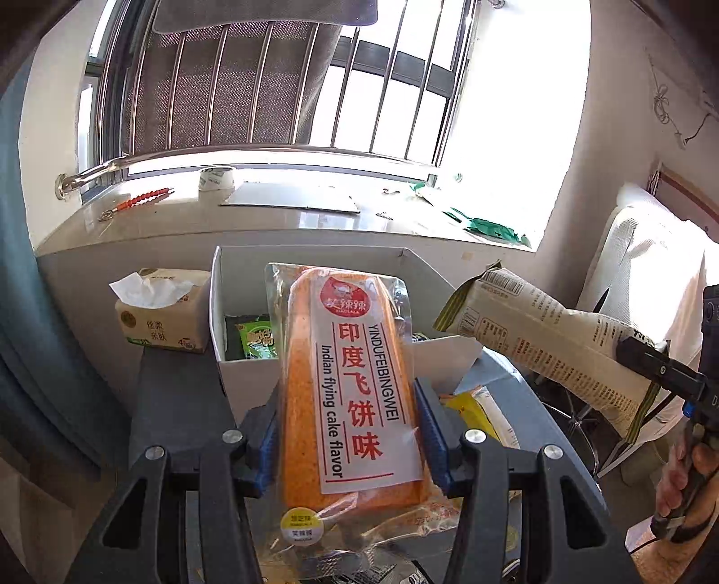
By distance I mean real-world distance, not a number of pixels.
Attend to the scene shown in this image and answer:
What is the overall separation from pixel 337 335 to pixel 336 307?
1.6cm

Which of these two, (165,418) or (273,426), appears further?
(165,418)

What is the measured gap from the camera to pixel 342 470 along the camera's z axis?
0.260 ft

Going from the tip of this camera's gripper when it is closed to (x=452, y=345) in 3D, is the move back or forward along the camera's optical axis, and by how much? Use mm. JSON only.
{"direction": "forward", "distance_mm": 135}

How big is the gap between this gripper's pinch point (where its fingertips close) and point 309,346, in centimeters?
3.5

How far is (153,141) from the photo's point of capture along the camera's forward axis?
53.1cm

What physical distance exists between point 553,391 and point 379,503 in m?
1.591

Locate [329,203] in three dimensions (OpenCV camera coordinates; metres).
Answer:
(-0.052, -0.227, 0.550)

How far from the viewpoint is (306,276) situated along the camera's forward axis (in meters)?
0.137

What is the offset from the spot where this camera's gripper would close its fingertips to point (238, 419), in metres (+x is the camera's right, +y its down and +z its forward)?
(-0.105, 0.064, 0.092)

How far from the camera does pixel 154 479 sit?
4.9 centimetres

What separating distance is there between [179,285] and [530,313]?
371 mm

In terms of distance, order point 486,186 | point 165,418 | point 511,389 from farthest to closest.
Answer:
1. point 486,186
2. point 511,389
3. point 165,418

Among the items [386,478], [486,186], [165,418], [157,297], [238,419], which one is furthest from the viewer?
[486,186]

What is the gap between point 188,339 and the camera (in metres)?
0.313

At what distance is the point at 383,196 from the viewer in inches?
27.76

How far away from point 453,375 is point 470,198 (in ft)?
2.610

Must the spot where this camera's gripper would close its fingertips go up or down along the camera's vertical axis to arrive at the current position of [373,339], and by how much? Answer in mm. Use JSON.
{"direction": "up", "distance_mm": 23}

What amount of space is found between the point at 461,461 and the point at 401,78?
979mm

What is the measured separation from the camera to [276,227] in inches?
16.41

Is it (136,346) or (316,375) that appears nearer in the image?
(316,375)

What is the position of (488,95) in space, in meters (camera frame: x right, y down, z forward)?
(0.471, -0.759, 0.664)

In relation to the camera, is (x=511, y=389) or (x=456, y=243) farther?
(x=456, y=243)

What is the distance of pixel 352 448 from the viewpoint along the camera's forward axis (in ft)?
0.277

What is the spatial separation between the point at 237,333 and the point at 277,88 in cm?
69.4

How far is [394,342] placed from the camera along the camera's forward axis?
0.115 m

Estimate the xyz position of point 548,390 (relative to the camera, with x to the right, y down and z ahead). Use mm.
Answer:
(1068, 433, 1199)
